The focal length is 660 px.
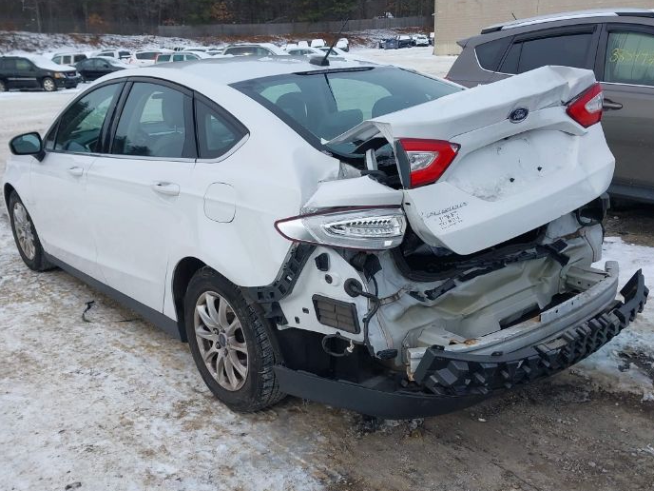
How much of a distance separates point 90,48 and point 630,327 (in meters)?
60.0

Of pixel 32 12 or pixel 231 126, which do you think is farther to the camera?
pixel 32 12

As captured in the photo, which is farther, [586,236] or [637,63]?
[637,63]

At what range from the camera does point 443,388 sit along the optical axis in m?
2.54

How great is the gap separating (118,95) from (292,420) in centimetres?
233

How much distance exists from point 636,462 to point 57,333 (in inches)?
143

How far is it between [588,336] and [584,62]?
4054 mm

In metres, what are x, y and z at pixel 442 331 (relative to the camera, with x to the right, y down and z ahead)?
(0.48, 0.36, 2.76)

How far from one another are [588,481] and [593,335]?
0.62m

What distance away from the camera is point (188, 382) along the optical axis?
380cm

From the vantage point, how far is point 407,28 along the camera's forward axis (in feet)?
255

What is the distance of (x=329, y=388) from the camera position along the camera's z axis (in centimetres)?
286

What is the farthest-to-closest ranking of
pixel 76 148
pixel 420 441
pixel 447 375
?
pixel 76 148 > pixel 420 441 > pixel 447 375

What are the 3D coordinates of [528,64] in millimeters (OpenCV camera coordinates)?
(1953, -1751, 6465)

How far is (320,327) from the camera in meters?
2.78

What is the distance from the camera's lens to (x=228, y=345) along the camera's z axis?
3.30m

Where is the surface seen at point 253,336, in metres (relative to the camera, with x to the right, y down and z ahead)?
(-0.35, 0.43, 3.07)

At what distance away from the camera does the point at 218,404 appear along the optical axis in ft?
11.7

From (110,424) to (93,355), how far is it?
0.89 metres

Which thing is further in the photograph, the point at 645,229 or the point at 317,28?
the point at 317,28

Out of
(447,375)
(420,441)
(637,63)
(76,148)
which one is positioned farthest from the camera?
(637,63)

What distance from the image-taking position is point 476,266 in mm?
2891

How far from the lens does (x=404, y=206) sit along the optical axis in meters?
2.60
